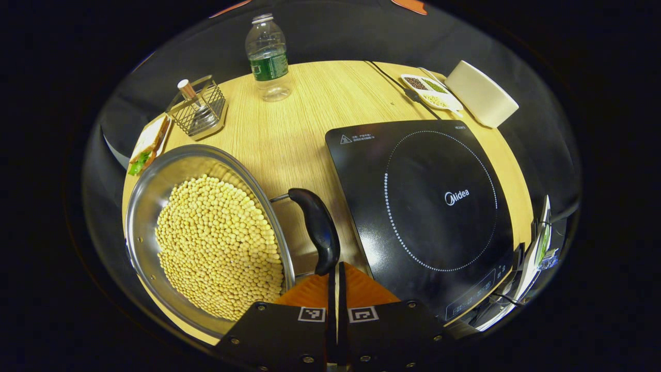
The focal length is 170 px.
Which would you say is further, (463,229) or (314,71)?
(314,71)

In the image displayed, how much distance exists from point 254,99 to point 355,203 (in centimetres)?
32.0

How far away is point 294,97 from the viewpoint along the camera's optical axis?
0.916ft

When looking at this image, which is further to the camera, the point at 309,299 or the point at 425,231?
the point at 425,231

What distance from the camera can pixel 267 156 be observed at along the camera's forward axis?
0.225 meters

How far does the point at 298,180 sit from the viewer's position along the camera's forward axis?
21.1cm

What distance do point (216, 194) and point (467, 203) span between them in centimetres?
31.4

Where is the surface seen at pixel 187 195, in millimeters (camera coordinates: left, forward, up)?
(204, 172, -11)

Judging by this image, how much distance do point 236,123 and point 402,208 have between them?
308mm

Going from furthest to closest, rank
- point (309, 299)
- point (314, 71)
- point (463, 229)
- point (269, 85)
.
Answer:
point (314, 71), point (269, 85), point (463, 229), point (309, 299)

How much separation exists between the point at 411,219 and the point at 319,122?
214 millimetres

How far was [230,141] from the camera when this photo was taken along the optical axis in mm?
235

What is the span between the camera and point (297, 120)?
25.3 cm

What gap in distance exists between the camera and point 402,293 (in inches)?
4.66

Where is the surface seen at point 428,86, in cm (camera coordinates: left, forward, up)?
(-27.0, 30.7, 31.9)

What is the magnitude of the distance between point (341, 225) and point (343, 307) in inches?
4.92

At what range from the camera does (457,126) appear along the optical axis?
19.1 cm

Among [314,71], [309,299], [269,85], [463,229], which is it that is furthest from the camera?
[314,71]

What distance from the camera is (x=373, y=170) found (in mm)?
163

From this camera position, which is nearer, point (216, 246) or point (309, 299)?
point (309, 299)

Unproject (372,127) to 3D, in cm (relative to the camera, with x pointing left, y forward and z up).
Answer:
(-5.2, 18.4, 8.5)

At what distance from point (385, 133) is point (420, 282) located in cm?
19.2

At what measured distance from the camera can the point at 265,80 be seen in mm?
212
